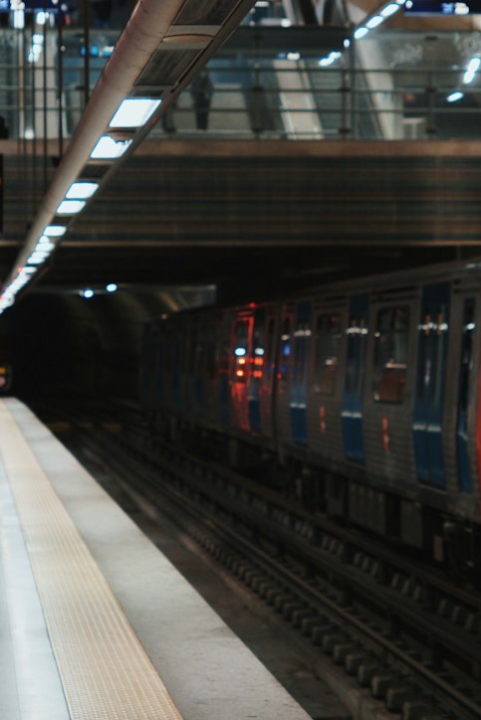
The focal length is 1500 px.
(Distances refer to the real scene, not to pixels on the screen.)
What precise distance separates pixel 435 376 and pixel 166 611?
3.48 meters

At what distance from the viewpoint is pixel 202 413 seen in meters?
25.3

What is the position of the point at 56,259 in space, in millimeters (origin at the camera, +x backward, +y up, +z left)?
(-23937, 1619, 2946)

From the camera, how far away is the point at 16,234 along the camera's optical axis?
805 inches

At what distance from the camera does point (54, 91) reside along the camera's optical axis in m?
21.8

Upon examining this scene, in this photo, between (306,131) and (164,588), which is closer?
(164,588)

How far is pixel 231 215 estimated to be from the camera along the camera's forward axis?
66.7 feet

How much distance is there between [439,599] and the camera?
40.5ft

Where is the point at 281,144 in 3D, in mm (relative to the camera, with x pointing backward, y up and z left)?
(-20387, 2955, -559)

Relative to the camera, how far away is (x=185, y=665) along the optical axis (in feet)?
26.8

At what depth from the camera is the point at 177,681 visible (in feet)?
25.5

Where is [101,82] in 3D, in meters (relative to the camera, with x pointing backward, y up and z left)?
(-6.80, 1.27, 0.64)

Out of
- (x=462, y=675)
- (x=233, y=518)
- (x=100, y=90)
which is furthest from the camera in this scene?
(x=233, y=518)

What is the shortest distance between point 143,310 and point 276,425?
29063mm

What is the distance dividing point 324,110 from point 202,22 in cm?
1593

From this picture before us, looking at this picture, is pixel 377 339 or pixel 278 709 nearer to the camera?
pixel 278 709

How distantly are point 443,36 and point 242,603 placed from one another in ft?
34.9

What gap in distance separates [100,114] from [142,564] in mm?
5276

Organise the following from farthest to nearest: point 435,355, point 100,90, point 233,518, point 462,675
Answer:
point 233,518
point 435,355
point 462,675
point 100,90

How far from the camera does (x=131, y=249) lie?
20822 millimetres

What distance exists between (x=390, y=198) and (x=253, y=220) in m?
1.92

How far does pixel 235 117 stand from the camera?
20.5m

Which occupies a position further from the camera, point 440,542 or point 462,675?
point 440,542
